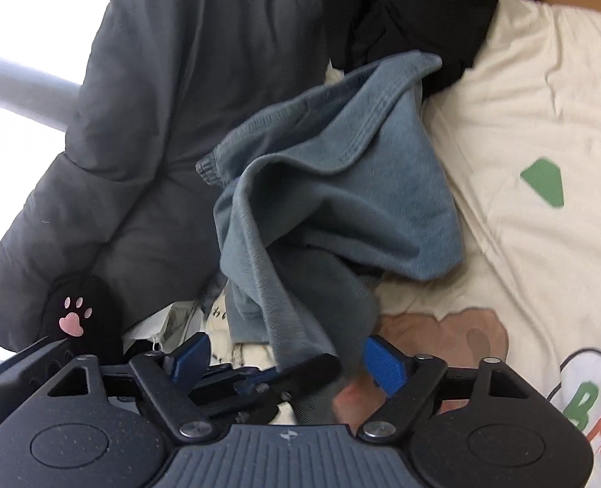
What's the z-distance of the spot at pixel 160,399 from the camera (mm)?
Approx. 63 millimetres
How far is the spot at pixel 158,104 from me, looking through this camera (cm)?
Approx. 43.7 centimetres
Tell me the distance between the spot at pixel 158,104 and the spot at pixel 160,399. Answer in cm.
Approx. 49.9 centimetres
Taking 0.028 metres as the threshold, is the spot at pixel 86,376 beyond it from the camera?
Yes
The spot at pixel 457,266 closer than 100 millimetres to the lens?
No
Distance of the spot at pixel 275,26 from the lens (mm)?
Approx. 404 millimetres
